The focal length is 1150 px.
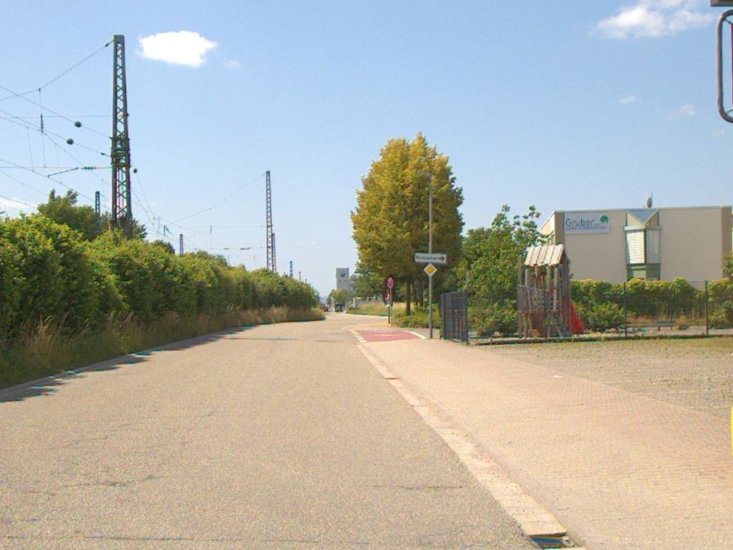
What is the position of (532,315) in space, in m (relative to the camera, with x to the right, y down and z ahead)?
(6.42, 1.49, 44.69)

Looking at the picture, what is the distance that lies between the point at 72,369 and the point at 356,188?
2060 inches

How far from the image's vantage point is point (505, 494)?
31.0 feet

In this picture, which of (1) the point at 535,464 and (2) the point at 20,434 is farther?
(2) the point at 20,434

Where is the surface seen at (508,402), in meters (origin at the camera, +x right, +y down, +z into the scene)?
(2.04, 1.74, 16.52)

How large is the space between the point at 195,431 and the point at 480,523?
5.96m

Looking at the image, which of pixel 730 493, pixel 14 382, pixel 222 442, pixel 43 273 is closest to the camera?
pixel 730 493

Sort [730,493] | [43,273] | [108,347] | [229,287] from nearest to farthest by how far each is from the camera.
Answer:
[730,493], [43,273], [108,347], [229,287]

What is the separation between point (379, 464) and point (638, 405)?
5.50 m

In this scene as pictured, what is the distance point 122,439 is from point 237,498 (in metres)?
3.95

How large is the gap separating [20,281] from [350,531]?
18659 millimetres

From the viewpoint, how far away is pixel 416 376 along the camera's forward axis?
23213 millimetres

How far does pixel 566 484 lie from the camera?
31.4ft

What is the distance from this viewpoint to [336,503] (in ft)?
28.8

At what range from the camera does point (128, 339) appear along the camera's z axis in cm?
3435

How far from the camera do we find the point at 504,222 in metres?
70.3

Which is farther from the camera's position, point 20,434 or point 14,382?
point 14,382

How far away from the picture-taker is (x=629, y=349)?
29446mm

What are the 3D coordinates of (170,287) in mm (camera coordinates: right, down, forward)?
(-7664, 457, 44816)

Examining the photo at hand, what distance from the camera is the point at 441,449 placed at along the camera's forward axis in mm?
11989

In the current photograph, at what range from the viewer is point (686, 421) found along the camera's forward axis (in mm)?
13197

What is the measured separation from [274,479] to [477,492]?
1.74 metres
